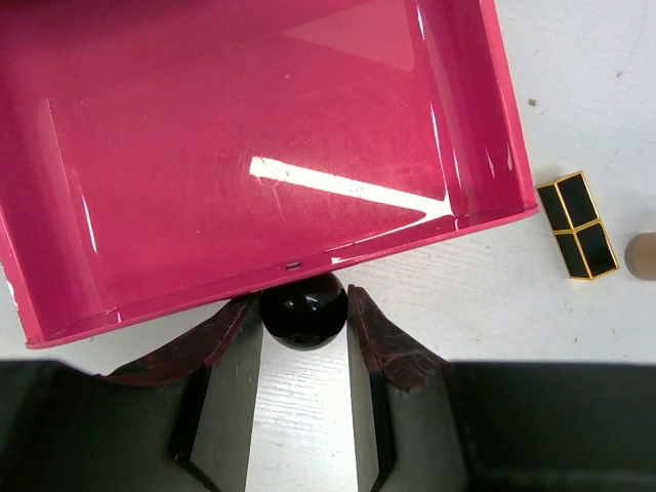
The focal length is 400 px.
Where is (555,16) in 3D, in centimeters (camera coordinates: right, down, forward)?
(17.7, -17.6, 30.1)

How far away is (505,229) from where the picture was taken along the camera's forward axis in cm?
29.6

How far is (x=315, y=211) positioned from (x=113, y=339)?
197 millimetres

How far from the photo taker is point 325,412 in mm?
285

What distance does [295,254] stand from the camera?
0.159 meters

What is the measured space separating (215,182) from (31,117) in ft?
0.229

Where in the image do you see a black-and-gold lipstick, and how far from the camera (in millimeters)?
[577,226], 277 millimeters

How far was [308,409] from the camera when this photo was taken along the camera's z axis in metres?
0.284

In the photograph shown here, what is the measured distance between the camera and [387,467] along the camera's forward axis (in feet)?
0.227

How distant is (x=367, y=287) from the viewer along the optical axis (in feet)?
0.945

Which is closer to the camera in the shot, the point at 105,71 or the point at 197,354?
the point at 197,354

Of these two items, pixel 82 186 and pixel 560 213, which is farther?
pixel 560 213

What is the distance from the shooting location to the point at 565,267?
300 millimetres

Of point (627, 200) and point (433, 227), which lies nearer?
point (433, 227)

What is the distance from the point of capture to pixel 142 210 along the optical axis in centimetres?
15.5

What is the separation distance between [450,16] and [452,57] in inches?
0.57

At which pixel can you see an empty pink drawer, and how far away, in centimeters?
(256,154), 15.7 centimeters

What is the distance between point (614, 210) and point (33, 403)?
1.206 ft

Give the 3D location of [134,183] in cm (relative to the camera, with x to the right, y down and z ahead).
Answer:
(-7.1, -2.5, 15.4)
